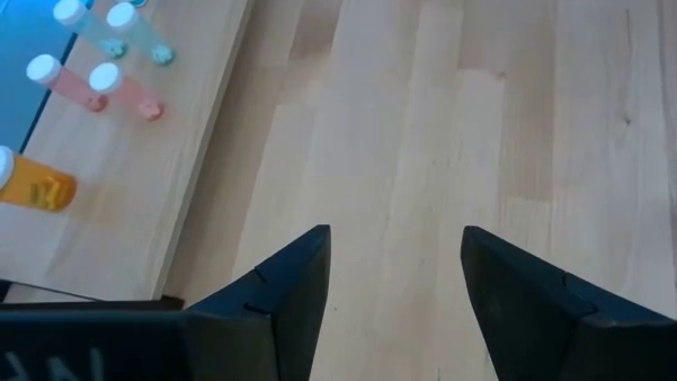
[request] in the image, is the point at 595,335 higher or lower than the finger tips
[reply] Lower.
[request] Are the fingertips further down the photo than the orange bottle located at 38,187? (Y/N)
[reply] Y.
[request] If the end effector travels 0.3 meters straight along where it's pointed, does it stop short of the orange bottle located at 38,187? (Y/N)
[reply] N.
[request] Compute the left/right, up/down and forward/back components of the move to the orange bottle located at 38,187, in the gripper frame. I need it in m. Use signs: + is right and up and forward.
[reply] (-0.301, -0.057, 0.204)
